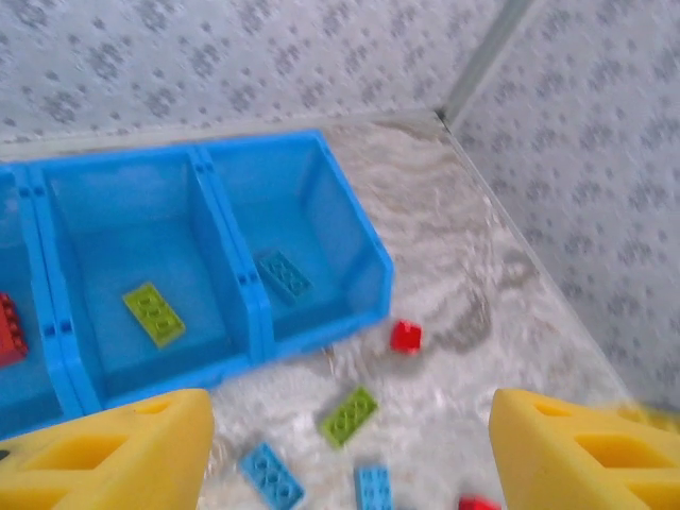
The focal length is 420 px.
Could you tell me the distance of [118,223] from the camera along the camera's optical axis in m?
0.477

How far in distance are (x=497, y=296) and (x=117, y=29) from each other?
59.6 cm

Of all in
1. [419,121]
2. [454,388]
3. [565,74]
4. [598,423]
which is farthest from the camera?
[419,121]

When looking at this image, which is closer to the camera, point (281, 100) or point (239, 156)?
point (239, 156)

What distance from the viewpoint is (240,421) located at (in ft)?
1.392

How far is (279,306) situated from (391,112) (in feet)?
1.525

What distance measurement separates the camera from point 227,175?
1.616 ft

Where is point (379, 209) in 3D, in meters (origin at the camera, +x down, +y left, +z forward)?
(-0.069, -0.053, 0.634)

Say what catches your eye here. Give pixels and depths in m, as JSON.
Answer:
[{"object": "blue bin", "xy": [319, 308], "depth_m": 0.514}]

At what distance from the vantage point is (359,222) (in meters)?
0.466

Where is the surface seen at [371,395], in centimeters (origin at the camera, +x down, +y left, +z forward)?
(15.4, -2.9, 45.8)

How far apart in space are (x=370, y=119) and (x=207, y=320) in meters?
0.472

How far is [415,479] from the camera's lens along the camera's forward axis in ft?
1.467

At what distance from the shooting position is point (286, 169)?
53.1 centimetres

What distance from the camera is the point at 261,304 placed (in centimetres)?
37.6

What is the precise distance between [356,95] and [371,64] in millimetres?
60

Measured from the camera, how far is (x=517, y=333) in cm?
59.4

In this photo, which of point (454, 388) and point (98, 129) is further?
point (98, 129)
